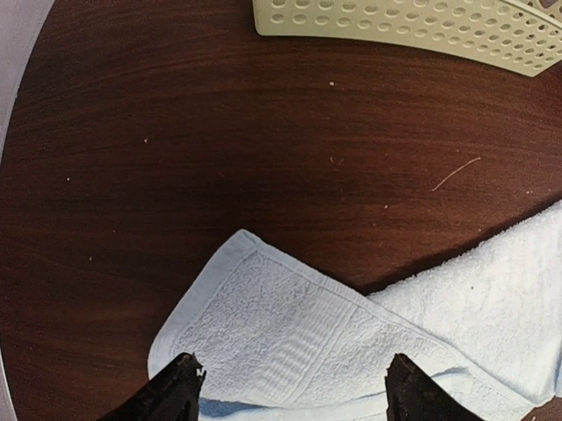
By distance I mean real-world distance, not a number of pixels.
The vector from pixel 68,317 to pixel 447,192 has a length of 10.8 in.
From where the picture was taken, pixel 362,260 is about 6.8 in away.
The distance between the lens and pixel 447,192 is 7.1 in.
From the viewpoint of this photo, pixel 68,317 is 6.2 in away.
